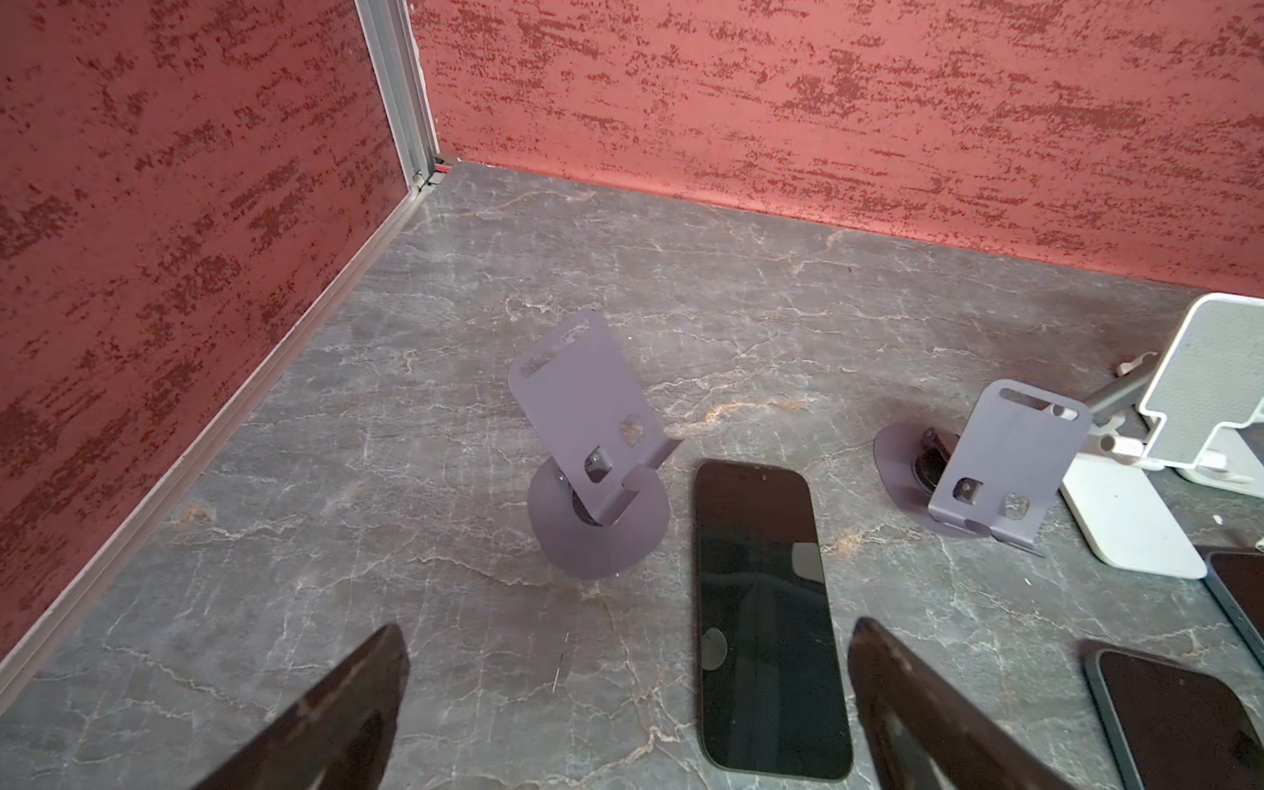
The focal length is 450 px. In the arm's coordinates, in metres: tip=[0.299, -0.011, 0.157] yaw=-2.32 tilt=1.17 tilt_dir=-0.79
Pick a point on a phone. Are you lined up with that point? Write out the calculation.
Phone: pixel (770, 679)
Where the gripper would land if lowered straight down: (597, 730)
Error right in the image ≈ 0.086 m
Error up in the image ≈ 0.018 m
Image right, in the arm's axes = (cos(yaw), sin(yaw)) = (cos(-2.32), sin(-2.32)) = (-0.681, -0.732)
Image up, in the arm's axes = (-sin(yaw), cos(yaw)) = (0.732, -0.681)
Move = error right · image right + error up · image up = 0.086 · (-0.681, -0.732) + 0.018 · (0.732, -0.681) = (-0.045, -0.075) m
New position = tip + move = (0.299, -0.011) + (-0.045, -0.075) = (0.254, -0.086) m
Distance to move = √((-0.045)² + (-0.075)²) = 0.087 m
Lined up (within 0.02 m)? 0.087 ≥ 0.02, so no
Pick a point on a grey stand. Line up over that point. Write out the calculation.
Grey stand: pixel (599, 508)
Where the gripper would land if lowered straight down: (597, 730)
Error right in the image ≈ -0.003 m
Error up in the image ≈ 0.075 m
Image right, in the arm's axes = (cos(yaw), sin(yaw)) = (cos(-2.32), sin(-2.32)) = (-0.681, -0.732)
Image up, in the arm's axes = (-sin(yaw), cos(yaw)) = (0.732, -0.681)
Move = error right · image right + error up · image up = -0.003 · (-0.681, -0.732) + 0.075 · (0.732, -0.681) = (0.057, -0.049) m
New position = tip + move = (0.299, -0.011) + (0.057, -0.049) = (0.356, -0.060) m
Distance to move = √(0.057² + (-0.049)²) = 0.075 m
Lined up already (within 0.02 m)? 0.075 ≥ 0.02, so no
